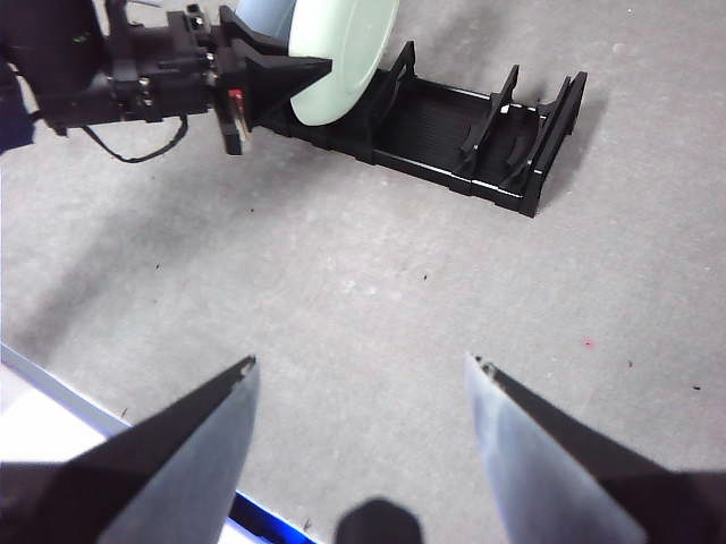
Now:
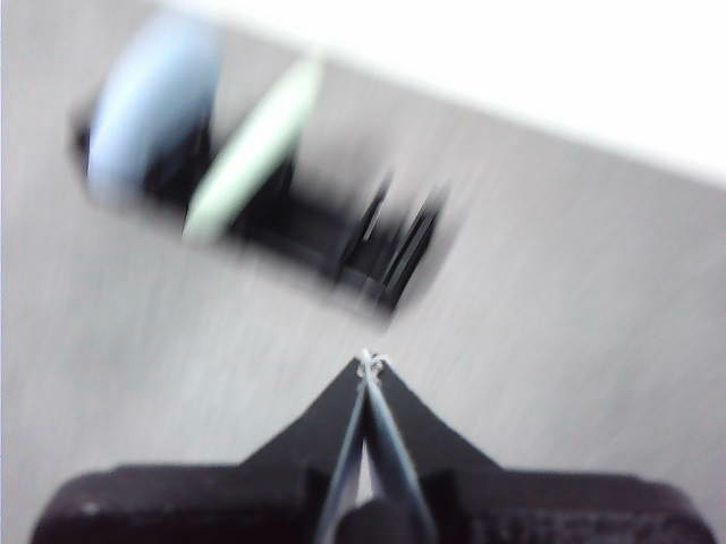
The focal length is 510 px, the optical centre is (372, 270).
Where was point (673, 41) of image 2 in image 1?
out of view
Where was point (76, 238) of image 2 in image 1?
[224, 166]
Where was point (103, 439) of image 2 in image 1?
[279, 345]
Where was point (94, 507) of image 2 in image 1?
on the gripper
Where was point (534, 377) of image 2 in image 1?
[700, 266]
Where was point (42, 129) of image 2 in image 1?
hidden
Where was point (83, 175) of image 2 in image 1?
hidden
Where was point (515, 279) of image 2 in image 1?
[677, 155]
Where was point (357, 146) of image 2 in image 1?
[480, 22]
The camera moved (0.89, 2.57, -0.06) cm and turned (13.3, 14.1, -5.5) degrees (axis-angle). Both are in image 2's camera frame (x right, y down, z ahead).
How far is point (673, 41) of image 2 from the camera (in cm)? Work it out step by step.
Same point in image 1: out of view, so can't triangulate
Depth by eye ≈ 60.9 cm
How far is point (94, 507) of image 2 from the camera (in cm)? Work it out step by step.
Same point in image 1: it moves with the camera, so can't triangulate
Depth by eye ≈ 5.2 cm
